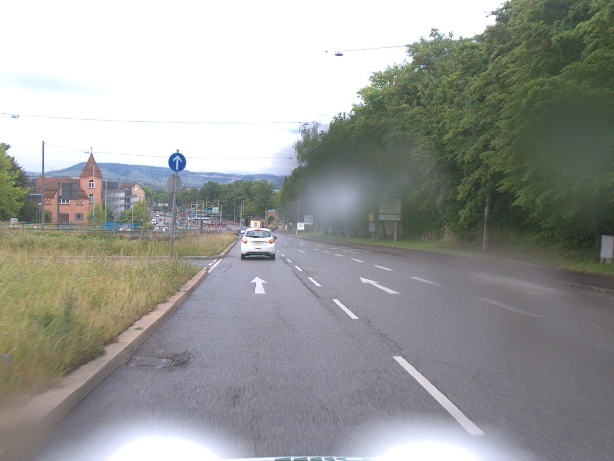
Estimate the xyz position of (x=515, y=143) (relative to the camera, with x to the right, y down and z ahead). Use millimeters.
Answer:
(8524, -3396, 25485)

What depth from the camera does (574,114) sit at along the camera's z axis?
53.5ft

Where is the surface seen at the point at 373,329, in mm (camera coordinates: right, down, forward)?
(1013, 1439, 9478)

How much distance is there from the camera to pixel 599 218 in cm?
2516

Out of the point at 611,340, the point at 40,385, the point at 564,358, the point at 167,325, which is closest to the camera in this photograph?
the point at 40,385

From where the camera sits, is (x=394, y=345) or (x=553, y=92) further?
(x=553, y=92)

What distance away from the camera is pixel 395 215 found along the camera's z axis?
58.1 meters

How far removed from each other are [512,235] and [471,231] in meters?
5.94

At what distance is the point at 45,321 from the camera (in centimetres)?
625

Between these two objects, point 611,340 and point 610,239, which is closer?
point 611,340

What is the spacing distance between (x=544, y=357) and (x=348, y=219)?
68336 mm

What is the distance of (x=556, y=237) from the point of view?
29.6m

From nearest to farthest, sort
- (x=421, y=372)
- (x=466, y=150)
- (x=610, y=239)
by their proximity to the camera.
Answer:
(x=421, y=372), (x=610, y=239), (x=466, y=150)

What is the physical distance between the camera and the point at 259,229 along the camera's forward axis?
96.6ft

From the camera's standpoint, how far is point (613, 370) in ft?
22.8

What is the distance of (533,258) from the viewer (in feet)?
84.5

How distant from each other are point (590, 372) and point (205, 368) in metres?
4.19

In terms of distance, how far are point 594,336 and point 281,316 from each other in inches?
190

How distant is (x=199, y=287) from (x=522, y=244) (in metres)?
22.2

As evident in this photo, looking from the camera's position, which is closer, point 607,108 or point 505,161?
point 607,108

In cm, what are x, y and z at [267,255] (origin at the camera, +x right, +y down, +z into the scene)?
(-189, 113, 2966)

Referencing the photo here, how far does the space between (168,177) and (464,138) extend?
1898cm

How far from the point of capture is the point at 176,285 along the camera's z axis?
13.3 metres
